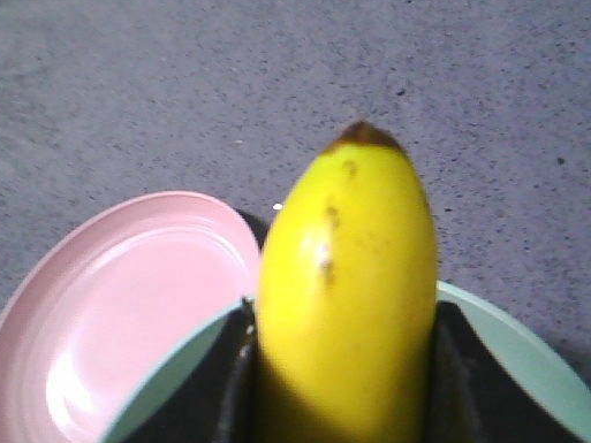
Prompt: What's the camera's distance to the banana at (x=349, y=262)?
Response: 9.2cm from the camera.

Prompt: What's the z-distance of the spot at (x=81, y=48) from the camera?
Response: I'd estimate 65.1cm.

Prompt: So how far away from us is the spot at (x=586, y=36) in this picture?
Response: 37.8cm.

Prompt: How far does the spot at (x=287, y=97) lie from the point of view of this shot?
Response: The camera is 46.2cm from the spot at (x=287, y=97).

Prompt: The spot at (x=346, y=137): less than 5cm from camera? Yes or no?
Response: no

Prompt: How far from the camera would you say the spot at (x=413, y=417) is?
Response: The depth is 7.5cm.

